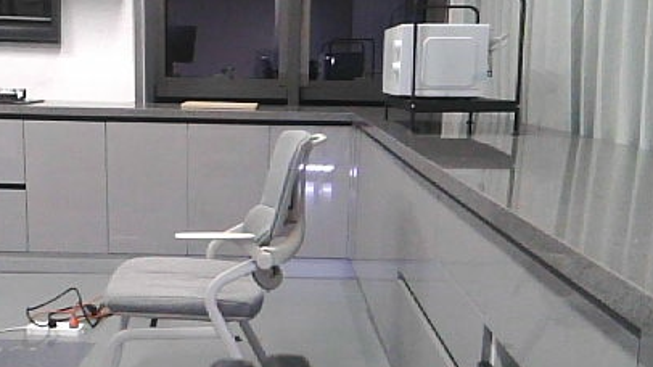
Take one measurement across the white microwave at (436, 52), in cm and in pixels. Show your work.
Actual size ~ 23.5 cm
Edges: (436, 24), (436, 95)
Size in the image = 95 - 24 = 71 px
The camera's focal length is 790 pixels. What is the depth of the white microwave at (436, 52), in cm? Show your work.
Distance from the camera = focal length * actual size / size in the image = 790 * 23.5 / 71 = 261.5 cm
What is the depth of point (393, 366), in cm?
253.7
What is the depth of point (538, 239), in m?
1.063
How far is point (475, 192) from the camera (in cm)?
140.9
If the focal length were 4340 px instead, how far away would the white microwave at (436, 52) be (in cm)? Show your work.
Distance from the camera = focal length * actual size / size in the image = 4340 * 23.5 / 71 = 1436.5 cm
